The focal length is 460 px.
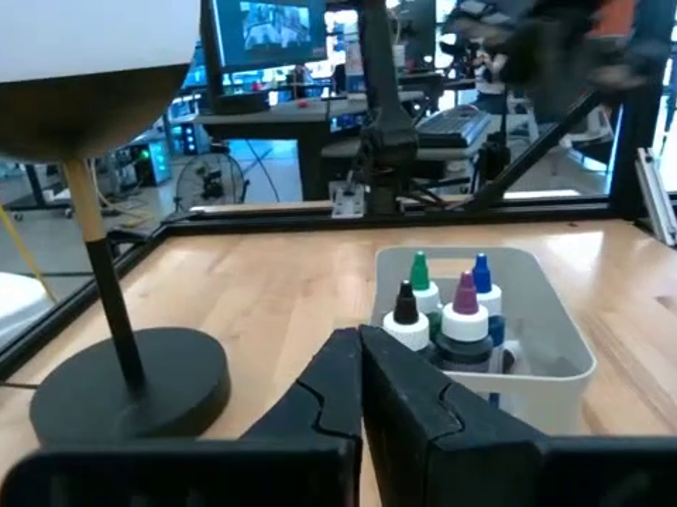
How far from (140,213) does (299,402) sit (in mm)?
3969

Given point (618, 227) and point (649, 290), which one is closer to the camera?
point (649, 290)

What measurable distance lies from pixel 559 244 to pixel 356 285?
292 millimetres

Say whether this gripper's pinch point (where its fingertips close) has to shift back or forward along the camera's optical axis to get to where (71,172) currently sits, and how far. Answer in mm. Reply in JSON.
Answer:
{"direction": "forward", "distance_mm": 169}

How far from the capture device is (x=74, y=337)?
464mm

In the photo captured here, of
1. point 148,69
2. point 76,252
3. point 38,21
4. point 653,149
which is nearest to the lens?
point 38,21

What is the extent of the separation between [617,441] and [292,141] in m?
1.168

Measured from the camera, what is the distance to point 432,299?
30.9cm

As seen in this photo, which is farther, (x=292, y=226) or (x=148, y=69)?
(x=292, y=226)

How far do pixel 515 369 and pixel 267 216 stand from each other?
511 mm

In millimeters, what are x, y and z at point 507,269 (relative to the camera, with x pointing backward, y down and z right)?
(-415, 14, 149)

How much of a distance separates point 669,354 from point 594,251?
231 mm

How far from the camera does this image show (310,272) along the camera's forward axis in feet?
1.931

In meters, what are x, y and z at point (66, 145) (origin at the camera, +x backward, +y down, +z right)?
(-0.242, -0.060, -0.150)

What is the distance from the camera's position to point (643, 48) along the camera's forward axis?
0.373m

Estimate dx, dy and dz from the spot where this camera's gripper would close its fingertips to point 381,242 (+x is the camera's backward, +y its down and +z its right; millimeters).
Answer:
(-563, -36, 58)

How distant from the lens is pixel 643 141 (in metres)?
0.661

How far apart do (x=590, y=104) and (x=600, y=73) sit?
311 mm

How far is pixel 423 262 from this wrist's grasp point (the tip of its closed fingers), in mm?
209

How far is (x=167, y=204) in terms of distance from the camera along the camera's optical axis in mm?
3841

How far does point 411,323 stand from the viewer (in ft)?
0.899

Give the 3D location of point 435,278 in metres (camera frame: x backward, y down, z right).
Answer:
(-0.433, 0.023, 0.089)

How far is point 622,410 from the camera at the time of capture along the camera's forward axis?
0.338 metres

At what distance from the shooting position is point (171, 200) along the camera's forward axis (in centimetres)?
396.6

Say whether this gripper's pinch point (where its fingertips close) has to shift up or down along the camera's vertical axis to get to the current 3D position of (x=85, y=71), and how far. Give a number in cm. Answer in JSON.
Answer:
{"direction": "up", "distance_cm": 10.7}

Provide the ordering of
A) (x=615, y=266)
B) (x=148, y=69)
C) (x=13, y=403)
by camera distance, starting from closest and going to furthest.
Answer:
(x=148, y=69) → (x=13, y=403) → (x=615, y=266)

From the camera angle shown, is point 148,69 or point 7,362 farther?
point 7,362
